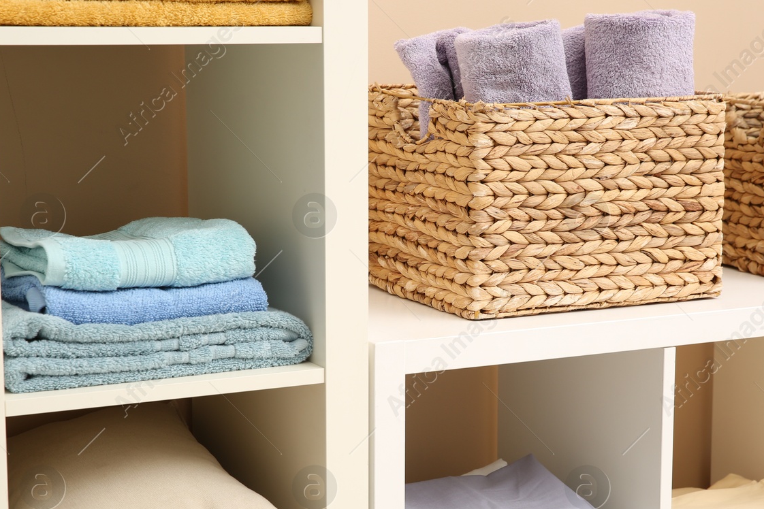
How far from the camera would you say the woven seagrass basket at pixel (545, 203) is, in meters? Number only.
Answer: 1.955
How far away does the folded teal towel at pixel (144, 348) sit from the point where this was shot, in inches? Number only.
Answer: 67.7
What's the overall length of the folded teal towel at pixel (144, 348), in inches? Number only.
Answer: 12.7
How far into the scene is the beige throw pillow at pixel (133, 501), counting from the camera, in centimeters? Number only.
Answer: 175.3
